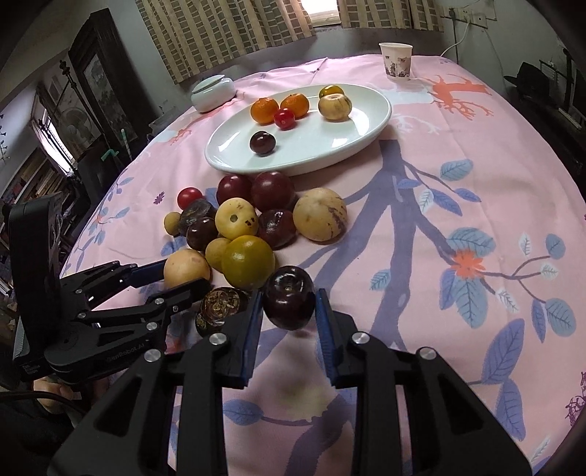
<question>If you faced the camera, which of your ears, left or right, would be nearer to the tomato at (190, 194)?</question>
<answer>right</answer>
<question>If the tan speckled fruit at (320, 215) were nudged slightly leftward in the image, would it get farther sideways from the tomato at (190, 194)?</question>
<answer>no</answer>
<question>If you ran a tape measure from the lens to each object, which of the tomato at (190, 194) or the tan speckled fruit at (320, 215) would give the smaller reading?</question>
<answer>the tan speckled fruit</answer>
<question>Sweeping your eyes across the image from right to left, which do you reach first, the small yellow fruit at (214, 252) or the tan speckled fruit at (320, 215)?</question>
<answer>the tan speckled fruit</answer>
